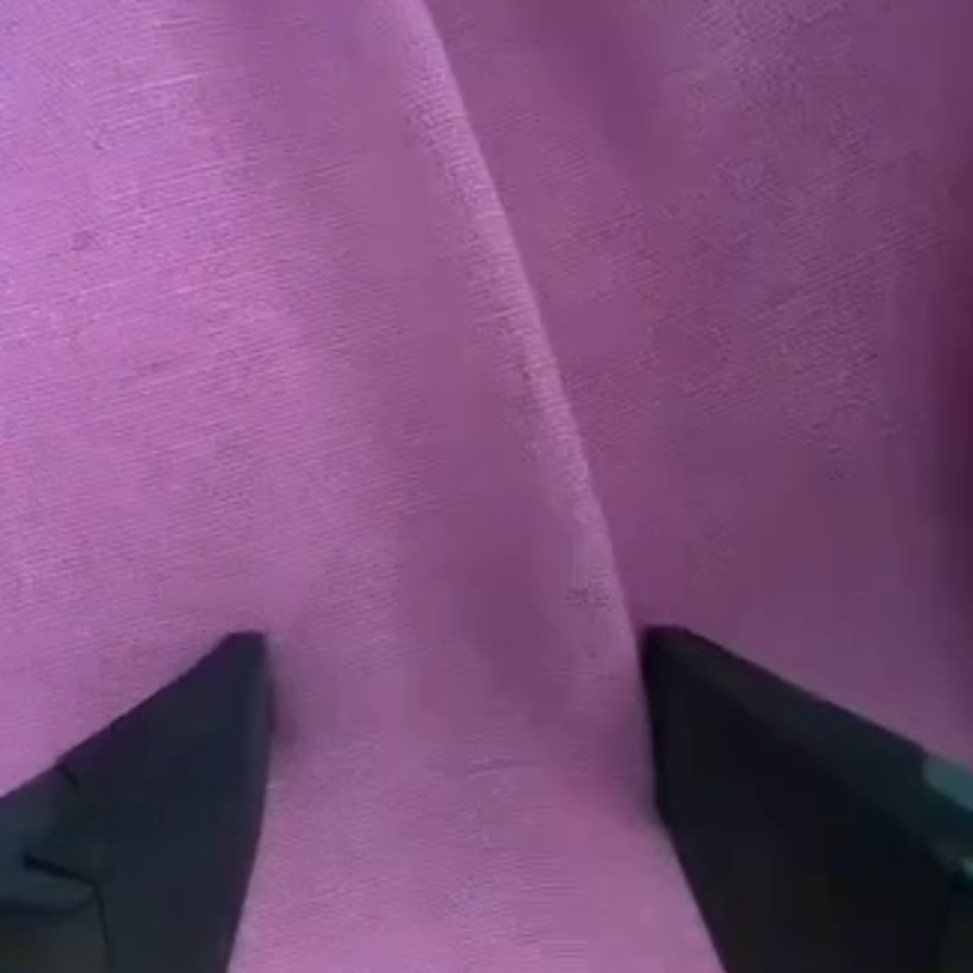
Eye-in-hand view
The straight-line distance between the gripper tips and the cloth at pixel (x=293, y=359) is 4.0 centimeters.
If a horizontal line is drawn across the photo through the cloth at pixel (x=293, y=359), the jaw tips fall below it.
